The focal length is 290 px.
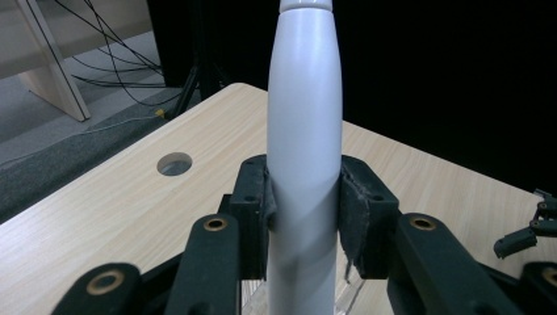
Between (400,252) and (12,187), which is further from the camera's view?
(12,187)

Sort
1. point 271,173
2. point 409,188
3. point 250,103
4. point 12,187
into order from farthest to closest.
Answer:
1. point 12,187
2. point 250,103
3. point 409,188
4. point 271,173

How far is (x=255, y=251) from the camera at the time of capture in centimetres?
7.5

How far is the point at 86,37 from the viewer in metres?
1.36

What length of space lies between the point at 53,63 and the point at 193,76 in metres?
0.63

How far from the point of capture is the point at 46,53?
1.26m

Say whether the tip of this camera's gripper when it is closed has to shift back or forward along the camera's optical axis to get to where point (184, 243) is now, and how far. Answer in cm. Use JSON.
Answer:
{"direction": "forward", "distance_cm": 20.8}

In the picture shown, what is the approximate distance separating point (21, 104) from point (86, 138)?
0.51 m

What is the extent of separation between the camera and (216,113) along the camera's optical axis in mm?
513

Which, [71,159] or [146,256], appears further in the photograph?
[71,159]

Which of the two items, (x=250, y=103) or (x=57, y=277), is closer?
(x=57, y=277)

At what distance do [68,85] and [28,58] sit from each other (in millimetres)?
178

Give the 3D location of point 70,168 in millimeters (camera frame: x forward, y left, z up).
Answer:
(1240, 914, -48)

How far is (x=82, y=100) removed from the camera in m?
1.42

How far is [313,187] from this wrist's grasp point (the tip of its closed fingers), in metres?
0.03

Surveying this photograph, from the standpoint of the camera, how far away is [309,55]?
83 mm

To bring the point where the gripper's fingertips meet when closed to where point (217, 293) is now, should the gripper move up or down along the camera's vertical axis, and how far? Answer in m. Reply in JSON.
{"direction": "down", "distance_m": 0.016}

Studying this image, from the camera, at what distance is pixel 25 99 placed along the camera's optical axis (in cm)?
156.8

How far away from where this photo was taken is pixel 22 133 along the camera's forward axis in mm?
1362

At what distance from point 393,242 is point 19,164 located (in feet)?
5.39

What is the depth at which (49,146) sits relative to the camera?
1325 mm

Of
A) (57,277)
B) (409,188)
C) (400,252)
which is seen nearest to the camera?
(400,252)

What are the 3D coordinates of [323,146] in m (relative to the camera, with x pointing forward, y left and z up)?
(0.088, -0.014, 0.004)

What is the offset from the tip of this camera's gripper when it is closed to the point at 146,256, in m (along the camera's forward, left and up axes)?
(0.194, 0.153, -0.100)

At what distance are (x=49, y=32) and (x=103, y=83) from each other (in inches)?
20.06

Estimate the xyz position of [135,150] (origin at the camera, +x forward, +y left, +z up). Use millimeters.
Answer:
(429, 215, 11)
